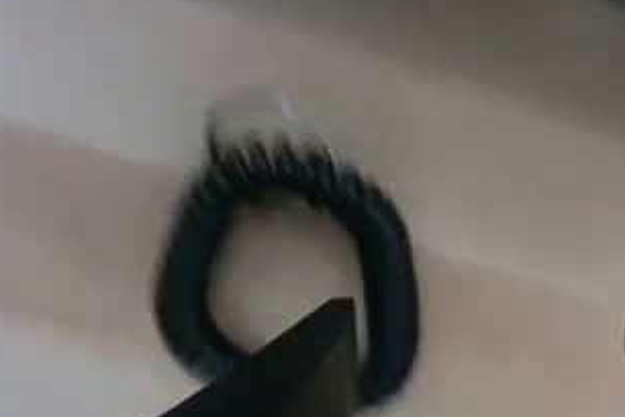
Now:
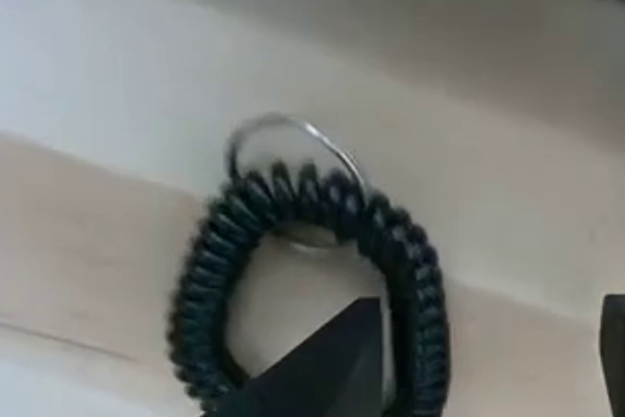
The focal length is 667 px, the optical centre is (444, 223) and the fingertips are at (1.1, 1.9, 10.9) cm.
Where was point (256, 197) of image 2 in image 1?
[235, 172]
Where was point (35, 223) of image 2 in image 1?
[28, 202]
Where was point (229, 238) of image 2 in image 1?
[211, 212]
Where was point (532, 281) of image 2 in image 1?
[495, 245]
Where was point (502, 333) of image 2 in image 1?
[469, 294]
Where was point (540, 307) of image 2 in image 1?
[503, 271]
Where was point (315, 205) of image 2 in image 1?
[291, 179]
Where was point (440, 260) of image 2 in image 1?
[408, 229]
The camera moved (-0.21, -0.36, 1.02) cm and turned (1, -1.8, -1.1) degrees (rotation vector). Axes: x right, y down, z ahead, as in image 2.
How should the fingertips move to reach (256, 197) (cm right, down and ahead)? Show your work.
Match in image 1: (235, 172)
Lens distortion: small
With the camera's turn undone = (235, 172) rotated by (-1, 1.8, 1.1) degrees = (259, 180)
Shift in y = 180 − 197 = -17 px
Pixels from centre = 180 − 223 = -43 px
Depth = (focal length × move down − pixels from centre × move ahead) ÷ shift = (667 × (-0.36) − (-43) × 1.02) ÷ (-17) = (-240.12 − (-43.86)) ÷ (-17) = -196.26 ÷ (-17) = 11.5 cm
Right of the camera = (x − centre x) × depth ÷ focal length = (256 − 444) × 11.5 ÷ 667 = -3.2 cm
Down from the camera = (y − centre y) × depth ÷ focal length = (197 − 223) × 11.5 ÷ 667 = -0.4 cm
From the fingertips = (right, down, depth) − fingertips = (-3.2, -0.4, 11.5) − (1.1, 1.9, 10.9) = (-4.3, -2.3, 0.6) cm
Between the fingers? no
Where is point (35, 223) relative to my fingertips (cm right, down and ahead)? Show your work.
Match in image 1: (28, 202)
Lens distortion: small
With the camera's turn undone = (28, 202) rotated by (-1, 1.8, 1.1) degrees = (57, 206)
Shift in x = 57 − 35 = 22 px
Pixels from centre = 57 − 444 = -387 px
Depth = (focal length × move right − pixels from centre × move ahead) ÷ shift = (667 × (-0.21) − (-387) × 1.02) ÷ 22 = (-140.07 − (-394.74)) ÷ 22 = 254.67 ÷ 22 = 11.6 cm
Right of the camera = (x − centre x) × depth ÷ focal length = (35 − 444) × 11.6 ÷ 667 = -7.1 cm
Down from the camera = (y − centre y) × depth ÷ focal length = (223 − 223) × 11.6 ÷ 667 = 0.0 cm
From the fingertips = (right, down, depth) − fingertips = (-7.1, 0.0, 11.6) − (1.1, 1.9, 10.9) = (-8.2, -1.9, 0.7) cm
Between the fingers? no
